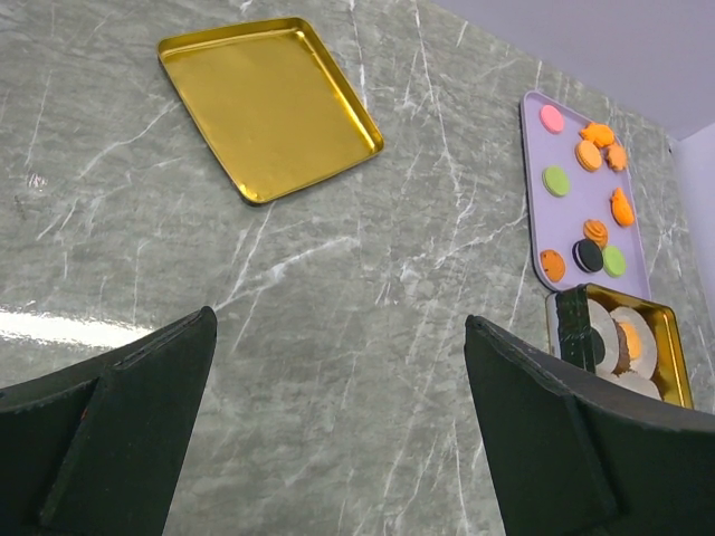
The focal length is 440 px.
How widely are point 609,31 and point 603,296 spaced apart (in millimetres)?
414

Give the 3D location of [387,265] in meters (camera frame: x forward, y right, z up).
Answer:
(0.441, 0.031, 0.006)

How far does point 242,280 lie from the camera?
1.213 ft

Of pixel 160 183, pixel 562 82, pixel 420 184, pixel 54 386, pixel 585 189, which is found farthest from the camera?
pixel 562 82

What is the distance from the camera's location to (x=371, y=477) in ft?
1.211

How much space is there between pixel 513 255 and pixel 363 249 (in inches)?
8.10

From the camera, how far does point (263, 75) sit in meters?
0.442

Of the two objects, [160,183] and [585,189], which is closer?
[160,183]

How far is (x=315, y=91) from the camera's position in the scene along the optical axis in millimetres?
464

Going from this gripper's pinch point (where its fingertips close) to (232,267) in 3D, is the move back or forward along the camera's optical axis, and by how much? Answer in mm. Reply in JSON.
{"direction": "forward", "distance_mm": 220}

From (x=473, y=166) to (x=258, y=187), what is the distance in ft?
0.917

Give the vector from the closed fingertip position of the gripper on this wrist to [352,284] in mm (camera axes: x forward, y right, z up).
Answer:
(267, 3, 5)

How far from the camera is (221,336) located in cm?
34.9

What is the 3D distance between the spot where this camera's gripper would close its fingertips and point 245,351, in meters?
0.226

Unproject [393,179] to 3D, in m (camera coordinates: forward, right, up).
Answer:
(0.479, 0.041, 0.100)

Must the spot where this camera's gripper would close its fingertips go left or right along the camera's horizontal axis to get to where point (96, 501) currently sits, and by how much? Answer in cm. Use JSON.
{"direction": "left", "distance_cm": 4.4}

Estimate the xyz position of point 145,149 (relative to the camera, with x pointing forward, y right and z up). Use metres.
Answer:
(0.366, -0.177, 0.103)

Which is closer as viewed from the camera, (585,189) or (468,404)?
(468,404)

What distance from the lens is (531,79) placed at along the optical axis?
0.663 meters

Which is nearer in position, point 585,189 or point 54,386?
point 54,386

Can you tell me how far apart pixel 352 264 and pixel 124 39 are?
0.945 feet

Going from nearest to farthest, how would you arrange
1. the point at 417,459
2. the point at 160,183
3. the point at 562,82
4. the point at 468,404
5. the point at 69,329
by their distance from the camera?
1. the point at 69,329
2. the point at 160,183
3. the point at 417,459
4. the point at 468,404
5. the point at 562,82

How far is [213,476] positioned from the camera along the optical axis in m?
0.317

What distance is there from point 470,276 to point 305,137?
23.2 centimetres

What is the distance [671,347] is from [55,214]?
67.2cm

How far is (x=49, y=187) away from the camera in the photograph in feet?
1.066

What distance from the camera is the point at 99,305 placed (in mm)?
317
